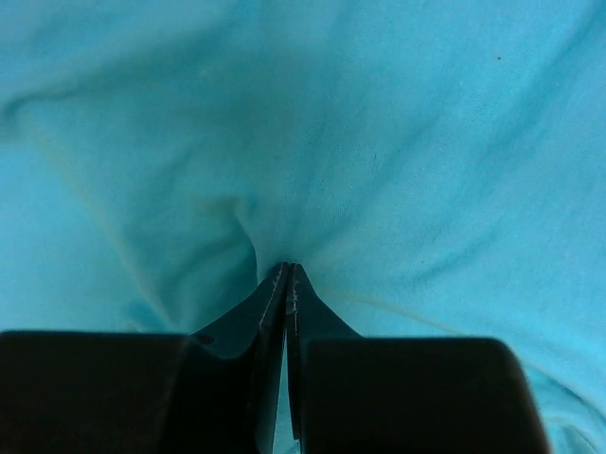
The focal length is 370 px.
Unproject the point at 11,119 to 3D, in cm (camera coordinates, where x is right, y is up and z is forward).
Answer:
(-10.3, 4.0, 12.9)

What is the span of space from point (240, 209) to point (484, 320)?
0.107m

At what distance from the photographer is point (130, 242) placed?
0.146 meters

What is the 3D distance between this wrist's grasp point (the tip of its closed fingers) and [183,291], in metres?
0.045

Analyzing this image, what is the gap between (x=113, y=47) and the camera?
0.398ft

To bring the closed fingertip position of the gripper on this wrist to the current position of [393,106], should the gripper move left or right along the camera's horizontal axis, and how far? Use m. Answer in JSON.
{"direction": "right", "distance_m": 0.038}

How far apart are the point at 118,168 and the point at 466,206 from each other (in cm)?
12.9

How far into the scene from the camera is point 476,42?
4.83 inches

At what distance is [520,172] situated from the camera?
135 mm

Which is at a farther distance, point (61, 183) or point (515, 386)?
point (61, 183)

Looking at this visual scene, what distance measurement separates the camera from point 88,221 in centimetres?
14.4

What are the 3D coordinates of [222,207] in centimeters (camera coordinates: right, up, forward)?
(-3.1, 1.0, 14.1)

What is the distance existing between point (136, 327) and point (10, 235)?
0.199ft

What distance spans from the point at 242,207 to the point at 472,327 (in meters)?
0.105

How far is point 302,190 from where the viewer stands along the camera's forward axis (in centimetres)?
13.8

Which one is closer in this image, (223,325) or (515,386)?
(515,386)

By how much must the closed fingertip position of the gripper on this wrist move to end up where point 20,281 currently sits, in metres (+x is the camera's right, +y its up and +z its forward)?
(-0.111, -0.004, 0.002)

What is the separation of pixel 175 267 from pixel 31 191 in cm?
6.0

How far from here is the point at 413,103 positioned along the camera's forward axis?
129 mm

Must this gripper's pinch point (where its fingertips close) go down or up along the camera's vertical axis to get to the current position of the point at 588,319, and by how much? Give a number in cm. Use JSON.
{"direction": "down", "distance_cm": 1.9}

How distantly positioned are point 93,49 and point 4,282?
4.01 inches

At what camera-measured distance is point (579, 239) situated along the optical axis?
0.140 metres

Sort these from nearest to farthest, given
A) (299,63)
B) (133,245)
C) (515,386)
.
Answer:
(515,386), (299,63), (133,245)

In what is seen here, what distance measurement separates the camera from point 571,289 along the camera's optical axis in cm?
14.6

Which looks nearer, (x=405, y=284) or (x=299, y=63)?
(x=299, y=63)

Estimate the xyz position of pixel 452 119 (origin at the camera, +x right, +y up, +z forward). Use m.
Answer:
(0.053, 0.040, 0.131)

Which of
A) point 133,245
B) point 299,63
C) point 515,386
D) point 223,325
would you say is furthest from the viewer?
point 133,245
